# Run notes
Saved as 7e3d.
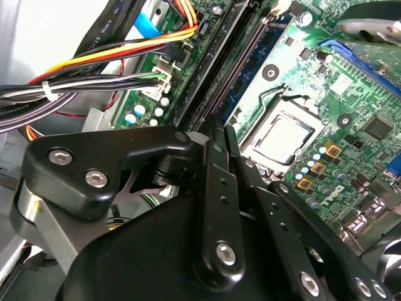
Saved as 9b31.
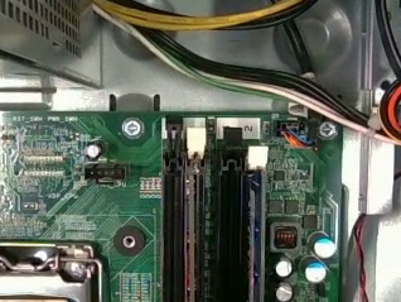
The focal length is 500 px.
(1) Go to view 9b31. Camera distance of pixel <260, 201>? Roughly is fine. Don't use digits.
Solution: one hundred sixty-three millimetres
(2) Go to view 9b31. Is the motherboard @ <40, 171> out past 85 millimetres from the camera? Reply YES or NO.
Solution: YES
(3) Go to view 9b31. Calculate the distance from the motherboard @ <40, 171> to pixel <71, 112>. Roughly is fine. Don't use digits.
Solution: twenty-five millimetres
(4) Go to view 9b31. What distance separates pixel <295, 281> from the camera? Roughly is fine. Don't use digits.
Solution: one hundred eighty-six millimetres
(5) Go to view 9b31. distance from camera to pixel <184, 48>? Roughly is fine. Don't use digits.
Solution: one hundred eighty-one millimetres
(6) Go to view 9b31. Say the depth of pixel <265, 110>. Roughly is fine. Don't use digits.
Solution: one hundred ninety-two millimetres
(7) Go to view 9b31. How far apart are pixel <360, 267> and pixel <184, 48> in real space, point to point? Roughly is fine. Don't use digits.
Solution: one hundred seven millimetres
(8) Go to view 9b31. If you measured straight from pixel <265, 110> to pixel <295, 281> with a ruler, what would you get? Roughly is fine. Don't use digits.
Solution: sixty-four millimetres
